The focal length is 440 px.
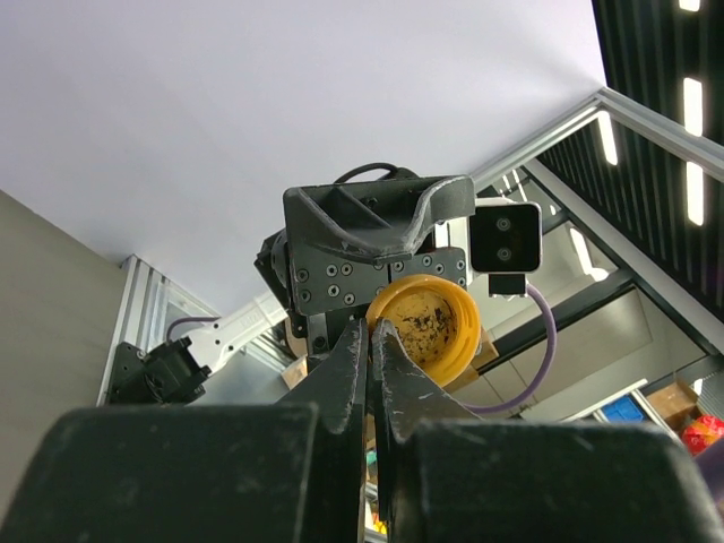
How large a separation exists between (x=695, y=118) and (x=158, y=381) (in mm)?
3219

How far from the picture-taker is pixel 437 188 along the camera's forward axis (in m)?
0.212

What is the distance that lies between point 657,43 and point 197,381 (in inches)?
126.29

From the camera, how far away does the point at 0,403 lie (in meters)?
0.496

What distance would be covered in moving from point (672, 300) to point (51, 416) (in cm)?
425.1

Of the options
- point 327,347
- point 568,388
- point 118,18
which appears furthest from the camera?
point 568,388

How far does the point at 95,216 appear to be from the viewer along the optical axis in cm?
77.2

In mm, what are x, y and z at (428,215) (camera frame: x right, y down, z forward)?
(28, -26, 203)

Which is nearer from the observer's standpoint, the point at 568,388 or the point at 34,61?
the point at 34,61

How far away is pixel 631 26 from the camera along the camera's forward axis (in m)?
2.725

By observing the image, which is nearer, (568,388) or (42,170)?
(42,170)

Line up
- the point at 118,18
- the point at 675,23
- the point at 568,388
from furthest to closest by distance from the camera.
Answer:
the point at 568,388 → the point at 675,23 → the point at 118,18

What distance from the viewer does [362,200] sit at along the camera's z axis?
8.42 inches

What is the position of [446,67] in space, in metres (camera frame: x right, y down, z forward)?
(0.134, -0.351, 0.753)

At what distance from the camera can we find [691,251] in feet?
10.839

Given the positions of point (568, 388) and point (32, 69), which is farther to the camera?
point (568, 388)

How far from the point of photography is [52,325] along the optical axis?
60.9 centimetres

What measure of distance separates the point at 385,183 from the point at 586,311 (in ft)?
14.444

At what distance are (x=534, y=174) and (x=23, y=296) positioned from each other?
4.962m

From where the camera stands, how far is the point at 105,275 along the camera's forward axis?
756mm

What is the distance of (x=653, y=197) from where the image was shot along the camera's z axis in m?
3.378

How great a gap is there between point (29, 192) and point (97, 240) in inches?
5.05

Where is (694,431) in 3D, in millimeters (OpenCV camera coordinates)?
(2074, 1013, 2778)
